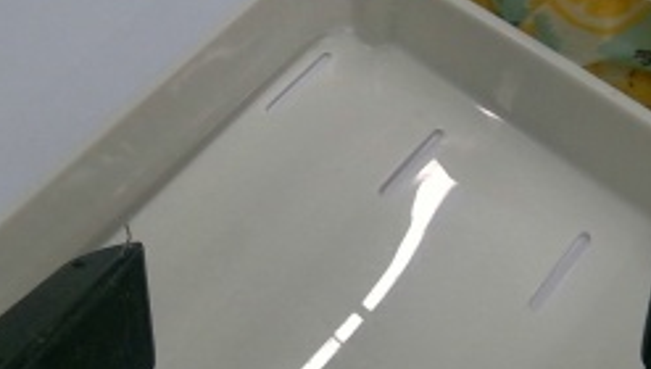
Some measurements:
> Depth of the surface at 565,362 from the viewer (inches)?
~6.8 inches
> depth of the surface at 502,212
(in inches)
~7.7 inches
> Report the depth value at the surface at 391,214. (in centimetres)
~19.8 centimetres
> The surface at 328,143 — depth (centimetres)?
~21.2 centimetres
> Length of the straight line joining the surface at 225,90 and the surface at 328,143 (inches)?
~1.6 inches
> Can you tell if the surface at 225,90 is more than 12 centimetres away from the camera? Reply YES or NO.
YES
